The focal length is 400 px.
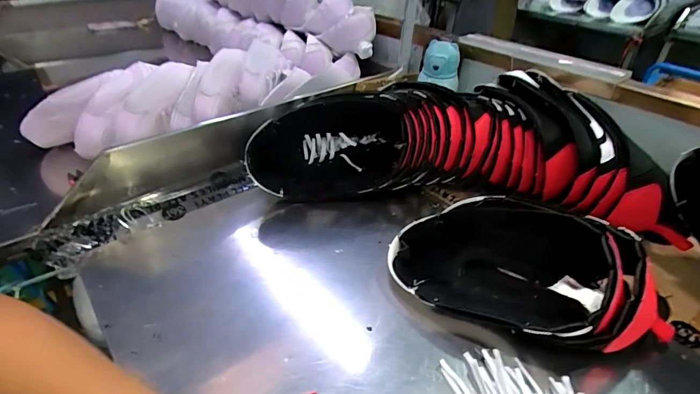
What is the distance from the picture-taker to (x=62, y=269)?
0.568 m

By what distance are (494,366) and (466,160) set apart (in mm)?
303

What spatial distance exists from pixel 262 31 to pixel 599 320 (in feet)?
3.060

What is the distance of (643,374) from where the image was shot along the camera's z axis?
41.5 cm

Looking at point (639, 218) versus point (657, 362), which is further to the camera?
point (639, 218)

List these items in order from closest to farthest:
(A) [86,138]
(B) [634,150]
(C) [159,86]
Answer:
1. (B) [634,150]
2. (A) [86,138]
3. (C) [159,86]

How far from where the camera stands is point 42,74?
1433 millimetres

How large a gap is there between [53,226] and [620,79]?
86.9cm

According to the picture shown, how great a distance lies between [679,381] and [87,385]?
0.537 m

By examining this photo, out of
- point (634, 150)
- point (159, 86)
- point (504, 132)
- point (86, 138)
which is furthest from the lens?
point (159, 86)

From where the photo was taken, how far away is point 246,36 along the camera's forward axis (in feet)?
3.610

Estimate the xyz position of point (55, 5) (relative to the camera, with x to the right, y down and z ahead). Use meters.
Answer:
(-1.075, -0.699, 1.464)

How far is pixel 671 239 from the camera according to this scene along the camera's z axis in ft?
1.721

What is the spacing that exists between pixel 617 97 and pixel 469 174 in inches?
10.71

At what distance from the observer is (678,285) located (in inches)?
20.23

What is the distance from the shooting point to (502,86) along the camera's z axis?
658 millimetres

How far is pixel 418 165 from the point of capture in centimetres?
60.5

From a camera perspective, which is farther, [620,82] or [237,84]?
[237,84]

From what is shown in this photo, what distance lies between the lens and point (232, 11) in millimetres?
1135

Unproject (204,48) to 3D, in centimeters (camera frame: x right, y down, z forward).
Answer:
(-48.3, -49.3, 133.5)

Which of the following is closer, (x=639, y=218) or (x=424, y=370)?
(x=424, y=370)

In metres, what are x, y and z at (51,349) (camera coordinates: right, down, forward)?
(-0.207, 0.106, 0.278)

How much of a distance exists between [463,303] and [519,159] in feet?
0.801
